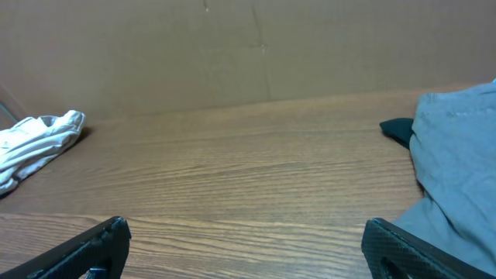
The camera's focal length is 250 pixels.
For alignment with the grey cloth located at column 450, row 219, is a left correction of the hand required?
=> no
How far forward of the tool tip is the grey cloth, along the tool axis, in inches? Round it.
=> 5 in from the fingertips.
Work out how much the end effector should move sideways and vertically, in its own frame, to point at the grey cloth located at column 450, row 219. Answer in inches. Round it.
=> You'd move 8 in to the right and 4 in down.
